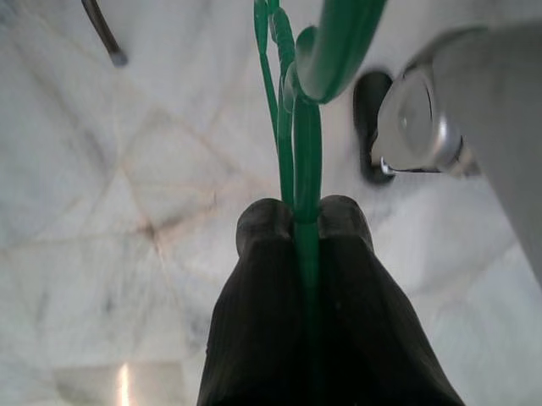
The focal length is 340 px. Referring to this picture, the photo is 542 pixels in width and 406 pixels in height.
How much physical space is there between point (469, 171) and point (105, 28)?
54.2 centimetres

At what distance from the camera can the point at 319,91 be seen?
77 mm

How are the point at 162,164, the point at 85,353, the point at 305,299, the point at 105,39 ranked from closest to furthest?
the point at 305,299 < the point at 105,39 < the point at 162,164 < the point at 85,353

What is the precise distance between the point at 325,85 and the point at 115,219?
69.0 centimetres

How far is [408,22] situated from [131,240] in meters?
0.63

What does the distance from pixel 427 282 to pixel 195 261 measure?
446mm

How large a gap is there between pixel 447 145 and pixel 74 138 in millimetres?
649

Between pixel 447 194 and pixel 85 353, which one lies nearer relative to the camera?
pixel 447 194

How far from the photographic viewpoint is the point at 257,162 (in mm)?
608

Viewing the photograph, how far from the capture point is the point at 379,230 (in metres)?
0.63

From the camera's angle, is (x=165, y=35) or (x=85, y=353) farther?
(x=85, y=353)

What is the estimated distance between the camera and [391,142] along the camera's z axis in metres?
0.33

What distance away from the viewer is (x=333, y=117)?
22.26 inches

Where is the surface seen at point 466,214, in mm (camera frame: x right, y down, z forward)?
(344, 16, 593)

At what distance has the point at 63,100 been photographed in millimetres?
625

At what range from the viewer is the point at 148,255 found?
688mm

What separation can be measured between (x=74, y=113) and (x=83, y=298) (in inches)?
15.34

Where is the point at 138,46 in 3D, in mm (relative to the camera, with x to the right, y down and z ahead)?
(-224, -269, 572)

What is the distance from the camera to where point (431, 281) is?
2.066ft

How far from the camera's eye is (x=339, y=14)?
0.07m

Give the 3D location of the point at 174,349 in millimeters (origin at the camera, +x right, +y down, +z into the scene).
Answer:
(-207, 312, 731)

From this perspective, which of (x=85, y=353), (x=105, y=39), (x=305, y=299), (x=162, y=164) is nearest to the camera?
(x=305, y=299)
